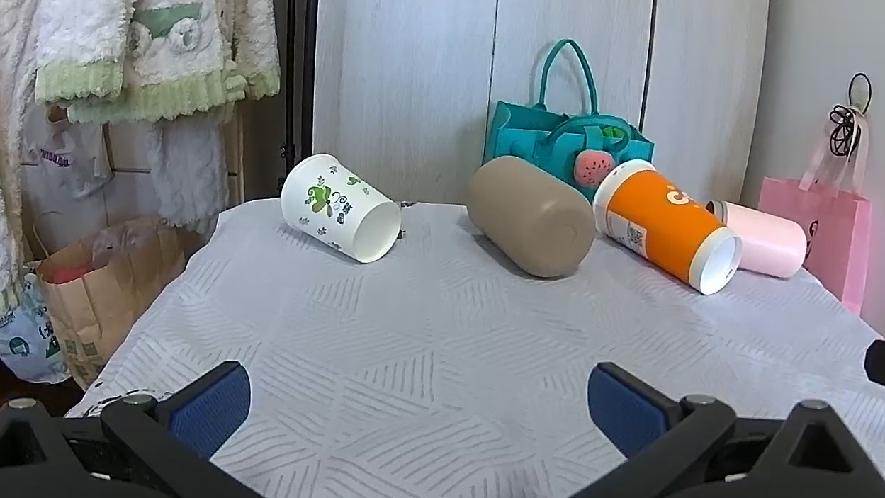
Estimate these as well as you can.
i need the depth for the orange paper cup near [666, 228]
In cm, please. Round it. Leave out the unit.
41
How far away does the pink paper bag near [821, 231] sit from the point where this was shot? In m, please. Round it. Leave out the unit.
0.78
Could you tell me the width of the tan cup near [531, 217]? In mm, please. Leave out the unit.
70
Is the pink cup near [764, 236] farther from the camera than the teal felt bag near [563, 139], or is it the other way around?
teal felt bag
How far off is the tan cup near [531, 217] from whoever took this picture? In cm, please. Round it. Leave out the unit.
37
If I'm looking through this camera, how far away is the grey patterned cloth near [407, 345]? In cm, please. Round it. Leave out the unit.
30
